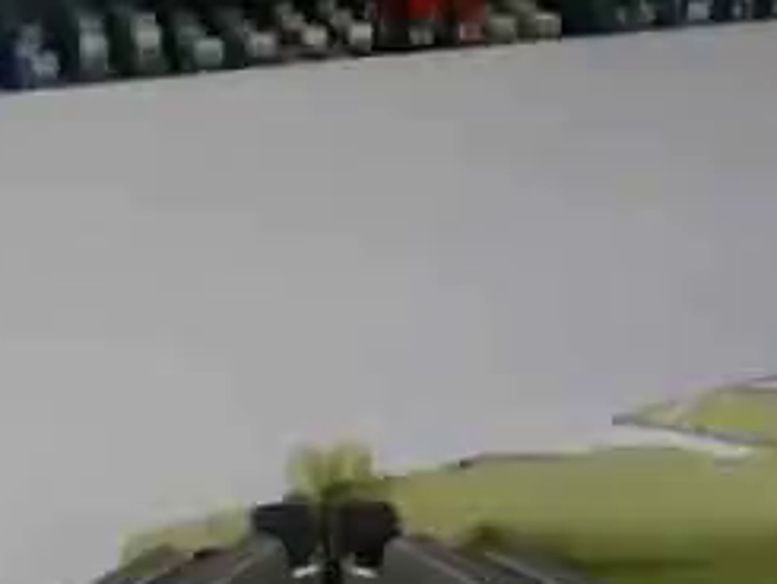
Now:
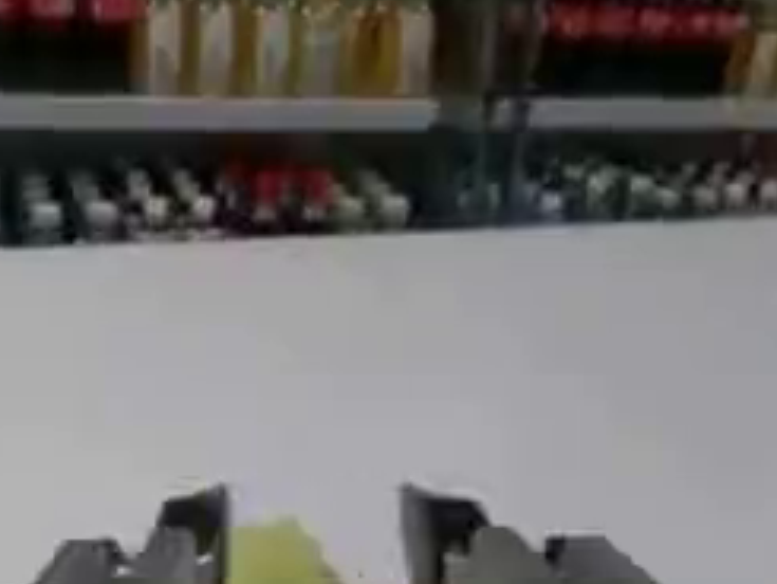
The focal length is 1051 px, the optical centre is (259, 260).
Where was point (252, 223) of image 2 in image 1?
[407, 46]
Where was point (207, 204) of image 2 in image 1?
[365, 31]
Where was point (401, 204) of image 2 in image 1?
[551, 20]
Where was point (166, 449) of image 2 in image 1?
[642, 222]
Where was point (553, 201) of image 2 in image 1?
[700, 9]
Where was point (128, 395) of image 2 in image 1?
[567, 179]
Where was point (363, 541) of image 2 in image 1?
out of view
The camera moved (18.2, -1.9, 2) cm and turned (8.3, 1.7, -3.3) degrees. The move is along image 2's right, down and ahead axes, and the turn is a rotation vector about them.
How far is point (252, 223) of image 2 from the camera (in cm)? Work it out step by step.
Match in image 1: (407, 46)
Lens distortion: small
Corrected for the turn = (407, 46) rotated by (-8.3, -1.7, 3.3) degrees = (380, 209)
Shift in x = 380 - 252 = 128 px
Pixels from centre = 380 - 259 = 121 px
Depth = (focal length * move right - pixels from centre * move ahead) / shift = (1051 * 18.2 - 121 * 2) / 128 = (19128.2 - 242) / 128 = 18886.2 / 128 = 147.5 cm
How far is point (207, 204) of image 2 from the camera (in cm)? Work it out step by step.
Match in image 1: (365, 31)
Lens distortion: small
Corrected for the turn = (365, 31) rotated by (-8.3, -1.7, 3.3) degrees = (340, 192)
Shift in x = 340 - 207 = 133 px
Pixels from centre = 340 - 259 = 81 px
Depth = (focal length * move right - pixels from centre * move ahead) / shift = (1051 * 18.2 - 81 * 2) / 133 = (19128.2 - 162) / 133 = 18966.2 / 133 = 142.6 cm
